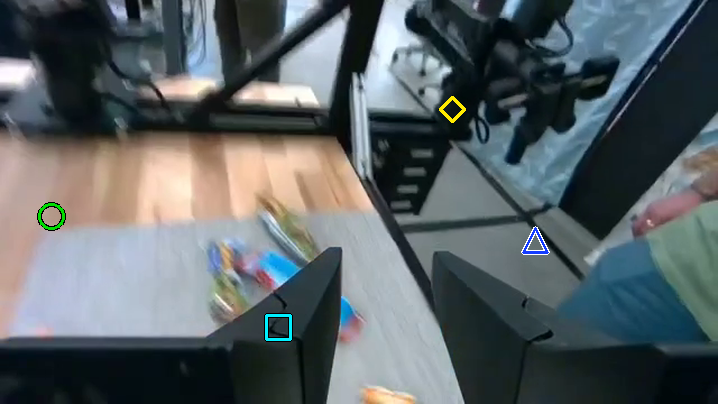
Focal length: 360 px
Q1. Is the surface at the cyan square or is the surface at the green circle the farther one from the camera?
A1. surface at the green circle

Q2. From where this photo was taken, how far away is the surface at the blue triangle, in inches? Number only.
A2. 75.6

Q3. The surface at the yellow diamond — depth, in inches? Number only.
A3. 26.0

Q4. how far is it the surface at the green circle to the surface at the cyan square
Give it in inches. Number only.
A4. 16.6

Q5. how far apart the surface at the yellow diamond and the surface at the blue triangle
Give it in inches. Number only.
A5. 59.6

